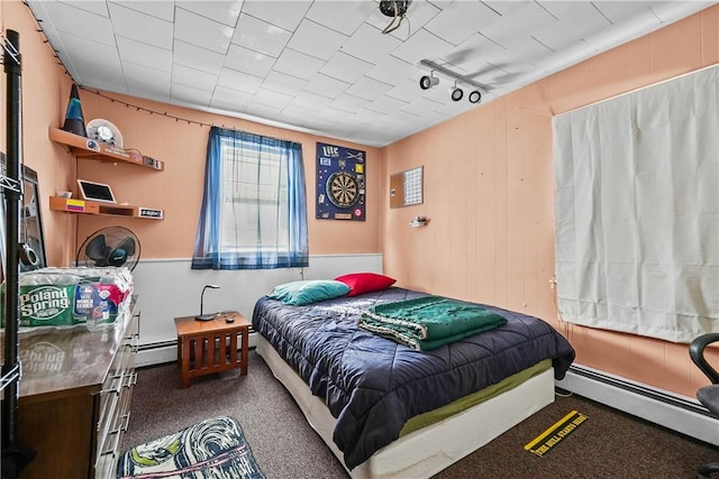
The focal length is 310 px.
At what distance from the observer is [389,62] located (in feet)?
7.99

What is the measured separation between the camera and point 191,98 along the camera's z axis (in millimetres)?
3025

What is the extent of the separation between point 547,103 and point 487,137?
0.59 metres

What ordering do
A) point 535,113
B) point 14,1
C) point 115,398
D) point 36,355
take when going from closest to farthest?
point 36,355 < point 115,398 < point 14,1 < point 535,113

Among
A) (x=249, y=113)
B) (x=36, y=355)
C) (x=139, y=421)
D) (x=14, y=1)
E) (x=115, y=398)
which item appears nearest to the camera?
(x=36, y=355)

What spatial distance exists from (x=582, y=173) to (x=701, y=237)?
801 millimetres

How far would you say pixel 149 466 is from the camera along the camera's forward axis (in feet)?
5.42

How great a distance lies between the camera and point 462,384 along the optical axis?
5.49 feet

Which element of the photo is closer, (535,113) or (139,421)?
(139,421)

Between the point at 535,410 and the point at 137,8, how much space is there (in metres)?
3.67

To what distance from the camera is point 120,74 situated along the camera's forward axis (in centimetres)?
258

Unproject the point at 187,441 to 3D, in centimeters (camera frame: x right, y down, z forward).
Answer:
(-104, 122, 185)

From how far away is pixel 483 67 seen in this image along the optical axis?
2.53m

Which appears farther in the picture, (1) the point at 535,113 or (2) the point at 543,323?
(1) the point at 535,113

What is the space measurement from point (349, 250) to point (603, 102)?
3.04 meters

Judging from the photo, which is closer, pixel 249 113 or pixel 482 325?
pixel 482 325

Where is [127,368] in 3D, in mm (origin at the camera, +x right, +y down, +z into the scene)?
(-1297, 722, 1721)

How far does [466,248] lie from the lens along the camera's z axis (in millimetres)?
3324

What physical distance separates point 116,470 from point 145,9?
2.57 meters

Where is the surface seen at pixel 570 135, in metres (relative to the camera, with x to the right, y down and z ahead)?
(1.68, -0.83, 2.46)

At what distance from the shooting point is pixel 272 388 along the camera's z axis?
2.51m

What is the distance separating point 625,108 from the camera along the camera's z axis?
7.07 ft

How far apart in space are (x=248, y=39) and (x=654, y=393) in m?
3.65
